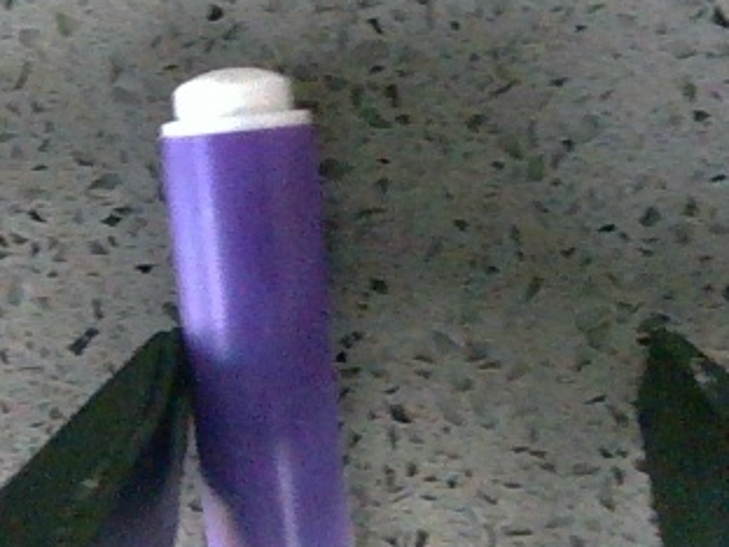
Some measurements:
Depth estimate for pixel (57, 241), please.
10.5 centimetres
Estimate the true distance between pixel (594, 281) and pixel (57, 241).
6.1 centimetres
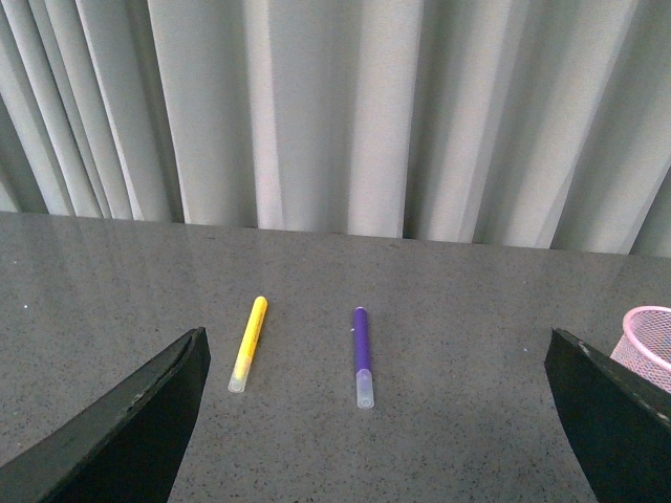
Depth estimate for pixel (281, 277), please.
56.8 centimetres
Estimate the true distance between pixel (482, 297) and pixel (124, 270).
48.3 centimetres
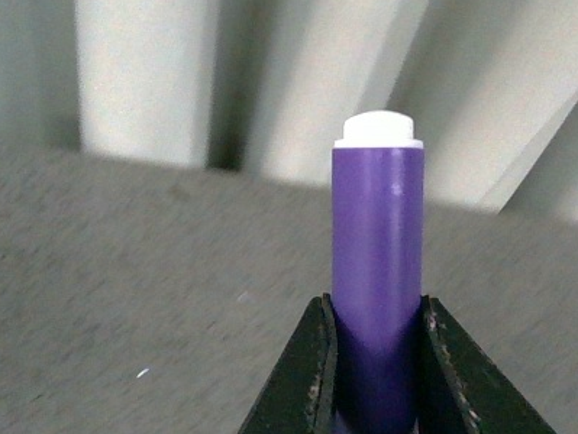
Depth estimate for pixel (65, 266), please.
33.2 centimetres
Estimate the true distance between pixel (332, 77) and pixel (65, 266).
19.3 centimetres
